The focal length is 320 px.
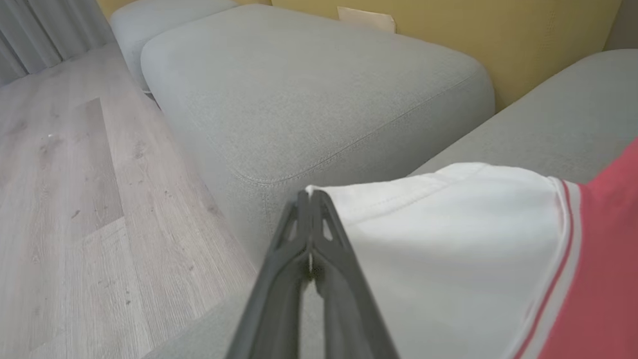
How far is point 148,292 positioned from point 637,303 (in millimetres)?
846

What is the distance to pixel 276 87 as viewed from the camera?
1.982 feet

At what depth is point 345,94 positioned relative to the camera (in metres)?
0.552

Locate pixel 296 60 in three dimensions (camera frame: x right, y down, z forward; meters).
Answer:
(-0.050, -0.259, 0.676)

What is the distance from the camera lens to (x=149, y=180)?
3.550ft

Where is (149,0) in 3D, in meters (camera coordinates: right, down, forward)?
(-1.035, -1.092, 1.824)

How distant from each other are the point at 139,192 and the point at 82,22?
260.3 cm

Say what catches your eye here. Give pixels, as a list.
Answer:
- garment [476, 249]

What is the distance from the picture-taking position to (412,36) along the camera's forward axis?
788 millimetres

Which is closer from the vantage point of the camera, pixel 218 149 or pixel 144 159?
pixel 218 149

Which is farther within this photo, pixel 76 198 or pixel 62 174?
pixel 62 174

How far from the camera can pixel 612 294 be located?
8.44 inches

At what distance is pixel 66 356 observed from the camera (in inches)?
25.70

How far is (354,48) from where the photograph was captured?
2.253ft

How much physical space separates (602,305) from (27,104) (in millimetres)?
2830

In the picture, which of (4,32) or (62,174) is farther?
(4,32)

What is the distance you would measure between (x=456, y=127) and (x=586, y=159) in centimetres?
26.5

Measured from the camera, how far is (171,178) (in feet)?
3.516
